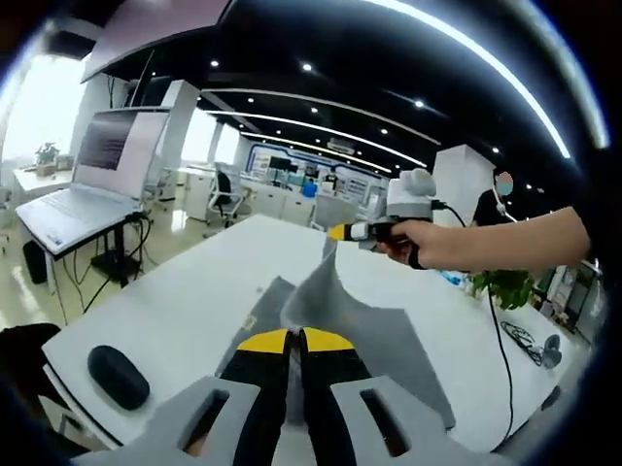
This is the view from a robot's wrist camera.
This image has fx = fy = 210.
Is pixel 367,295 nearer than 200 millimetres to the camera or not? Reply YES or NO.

NO

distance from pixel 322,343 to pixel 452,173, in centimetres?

418.5 centimetres

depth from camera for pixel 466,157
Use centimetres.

264.8 centimetres

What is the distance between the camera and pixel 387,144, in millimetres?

4820 millimetres

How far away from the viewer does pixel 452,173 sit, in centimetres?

298.0 centimetres

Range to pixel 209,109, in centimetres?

440.4 centimetres

